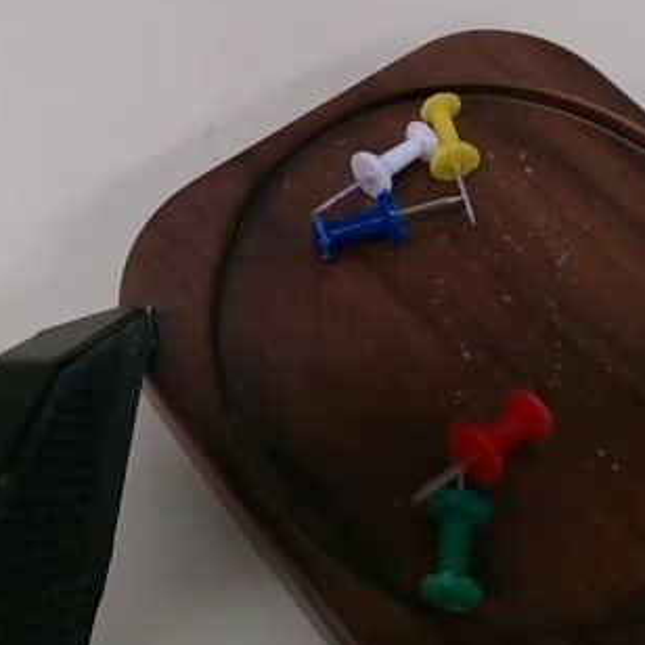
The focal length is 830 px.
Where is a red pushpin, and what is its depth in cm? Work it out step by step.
Pixel: (478, 445)
Endpoints: (428, 482), (549, 412)
Size in the image = √((549 − 428)² + (482 − 412)²) = 140 px
True size ≈ 1.9 cm
Depth = focal length × true size / size in the image = 830 × 1.9 / 140 = 11.3 cm
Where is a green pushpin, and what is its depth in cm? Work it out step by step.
Pixel: (459, 512)
Endpoints: (450, 610), (462, 489)
Size in the image = √((462 − 450)² + (610 − 489)²) = 122 px
True size ≈ 1.4 cm
Depth = focal length × true size / size in the image = 830 × 1.4 / 122 = 9.5 cm
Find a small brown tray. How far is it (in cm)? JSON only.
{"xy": [310, 380], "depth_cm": 11.7}
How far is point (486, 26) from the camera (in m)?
0.168
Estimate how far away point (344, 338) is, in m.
0.121
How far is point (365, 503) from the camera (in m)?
0.112
